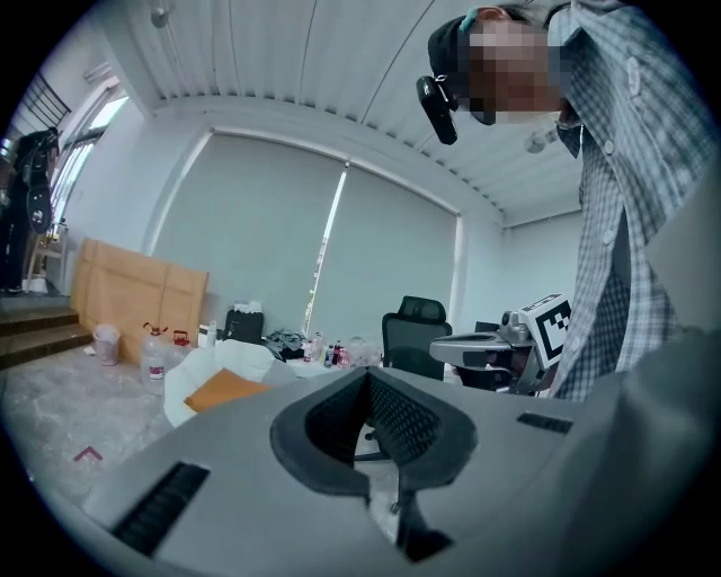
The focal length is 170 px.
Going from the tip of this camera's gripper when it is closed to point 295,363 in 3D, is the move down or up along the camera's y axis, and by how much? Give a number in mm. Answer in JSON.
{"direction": "down", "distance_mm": 617}

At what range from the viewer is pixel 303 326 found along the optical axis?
1605 mm

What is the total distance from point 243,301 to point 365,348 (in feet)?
4.05

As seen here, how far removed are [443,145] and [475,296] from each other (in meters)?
1.94

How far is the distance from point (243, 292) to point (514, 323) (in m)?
1.77

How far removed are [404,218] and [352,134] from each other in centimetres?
112.1

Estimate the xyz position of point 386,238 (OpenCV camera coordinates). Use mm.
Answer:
(270, -530, 1855)

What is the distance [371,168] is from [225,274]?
1.90 meters

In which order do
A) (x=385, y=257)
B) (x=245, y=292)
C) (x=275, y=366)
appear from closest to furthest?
(x=275, y=366) < (x=245, y=292) < (x=385, y=257)

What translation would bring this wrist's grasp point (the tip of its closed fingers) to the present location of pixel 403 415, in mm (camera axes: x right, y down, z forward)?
(11, 6, -45)

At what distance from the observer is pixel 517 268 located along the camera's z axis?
2.16 m

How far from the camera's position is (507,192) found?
5.963 ft

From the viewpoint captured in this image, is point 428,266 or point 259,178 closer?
point 259,178

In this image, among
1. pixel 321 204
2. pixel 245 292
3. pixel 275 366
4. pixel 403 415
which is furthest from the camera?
pixel 321 204

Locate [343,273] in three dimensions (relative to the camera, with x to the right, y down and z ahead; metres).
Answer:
(-0.200, -0.125, 1.706)

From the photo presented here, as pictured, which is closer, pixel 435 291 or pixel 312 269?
pixel 312 269

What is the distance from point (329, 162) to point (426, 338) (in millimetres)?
1975

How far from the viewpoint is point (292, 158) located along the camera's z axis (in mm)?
1494

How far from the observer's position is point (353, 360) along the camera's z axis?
152.5cm

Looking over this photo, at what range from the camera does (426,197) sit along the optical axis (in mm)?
2043

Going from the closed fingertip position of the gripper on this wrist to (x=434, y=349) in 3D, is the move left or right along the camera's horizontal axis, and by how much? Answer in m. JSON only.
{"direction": "right", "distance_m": 0.088}

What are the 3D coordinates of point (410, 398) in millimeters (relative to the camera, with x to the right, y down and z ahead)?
(21, 49, 65)

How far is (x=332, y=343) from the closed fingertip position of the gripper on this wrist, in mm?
1687

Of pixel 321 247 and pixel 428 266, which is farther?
pixel 428 266

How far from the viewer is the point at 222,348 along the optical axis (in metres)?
0.97

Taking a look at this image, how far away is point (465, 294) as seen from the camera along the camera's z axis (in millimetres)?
1974

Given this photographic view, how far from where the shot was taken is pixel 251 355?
1074 millimetres
